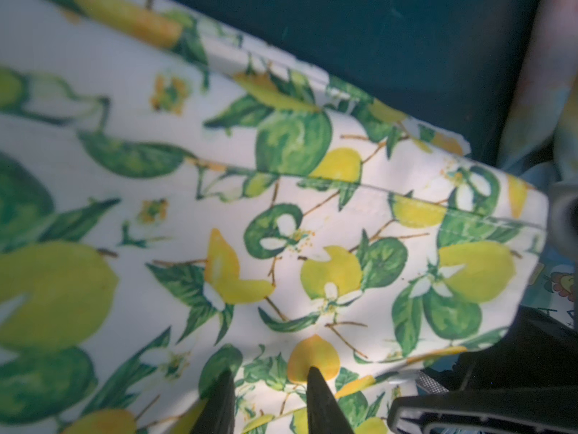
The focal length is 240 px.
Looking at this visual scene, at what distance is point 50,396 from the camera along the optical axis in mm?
54

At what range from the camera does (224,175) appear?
2.48 inches

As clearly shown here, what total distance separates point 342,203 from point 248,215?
0.031 meters

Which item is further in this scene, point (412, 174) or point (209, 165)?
point (412, 174)

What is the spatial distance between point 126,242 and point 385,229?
81 mm

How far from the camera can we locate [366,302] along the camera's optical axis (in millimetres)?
98

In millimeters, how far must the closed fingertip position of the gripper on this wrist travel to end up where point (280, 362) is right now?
4

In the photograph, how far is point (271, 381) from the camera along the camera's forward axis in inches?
3.64

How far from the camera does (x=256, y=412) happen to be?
0.312 ft

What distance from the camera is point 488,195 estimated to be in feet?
0.298

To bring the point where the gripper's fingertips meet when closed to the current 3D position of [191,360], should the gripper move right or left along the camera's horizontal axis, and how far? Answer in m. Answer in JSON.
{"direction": "left", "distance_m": 0.024}

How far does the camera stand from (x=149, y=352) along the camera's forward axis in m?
0.066

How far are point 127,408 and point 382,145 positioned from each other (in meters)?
0.107

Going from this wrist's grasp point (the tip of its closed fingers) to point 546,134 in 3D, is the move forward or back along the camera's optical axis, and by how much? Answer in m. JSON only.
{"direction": "forward", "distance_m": 0.055}

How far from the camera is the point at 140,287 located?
0.202 ft

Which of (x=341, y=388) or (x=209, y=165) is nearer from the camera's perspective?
(x=209, y=165)

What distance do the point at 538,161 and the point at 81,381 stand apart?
0.235 metres

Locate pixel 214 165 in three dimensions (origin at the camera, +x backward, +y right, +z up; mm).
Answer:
(-61, -19, 12)

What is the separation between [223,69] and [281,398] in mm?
111

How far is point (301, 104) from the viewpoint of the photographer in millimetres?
67

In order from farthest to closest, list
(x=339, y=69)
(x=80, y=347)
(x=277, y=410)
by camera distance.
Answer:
1. (x=277, y=410)
2. (x=339, y=69)
3. (x=80, y=347)

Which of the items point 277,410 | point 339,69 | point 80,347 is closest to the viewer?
point 80,347

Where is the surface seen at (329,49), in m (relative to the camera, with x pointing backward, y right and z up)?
(-0.076, 0.012, 0.047)

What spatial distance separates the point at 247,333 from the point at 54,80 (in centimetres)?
8.0

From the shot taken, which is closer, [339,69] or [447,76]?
[339,69]

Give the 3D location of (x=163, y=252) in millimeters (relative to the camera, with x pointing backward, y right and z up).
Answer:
(-63, -34, -9)

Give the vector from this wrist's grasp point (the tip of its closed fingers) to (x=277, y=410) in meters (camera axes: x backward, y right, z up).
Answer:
(-0.006, 0.002, -0.023)
